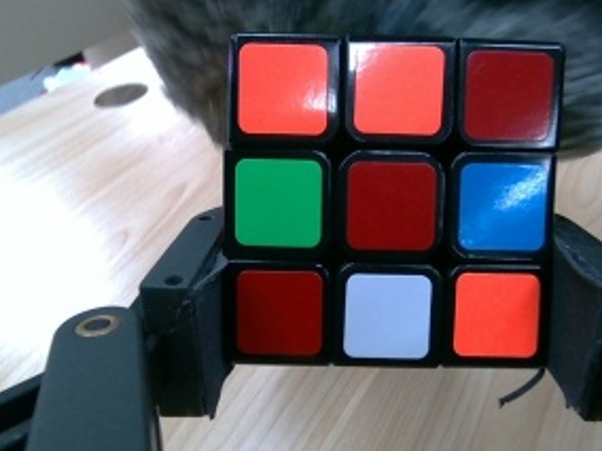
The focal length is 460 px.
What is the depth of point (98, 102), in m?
0.413
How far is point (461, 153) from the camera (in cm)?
8.1
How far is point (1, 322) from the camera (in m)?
0.224
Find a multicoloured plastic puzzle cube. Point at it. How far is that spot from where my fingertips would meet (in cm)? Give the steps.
Where the fingertips would meet: at (369, 239), depth ≈ 11.2 cm
Multicoloured plastic puzzle cube: at (393, 151), depth ≈ 8.1 cm
Ahead = object depth − fingertip depth = 8.1 − 11.2 = -3.1 cm
Right of the fingertips ≈ 0.2 cm
Down from the fingertips ≈ -1.6 cm
Total distance = √(ahead² + right² + down²) = √((-3.1)² + 0.2² + (-1.6)²) = 3.5 cm
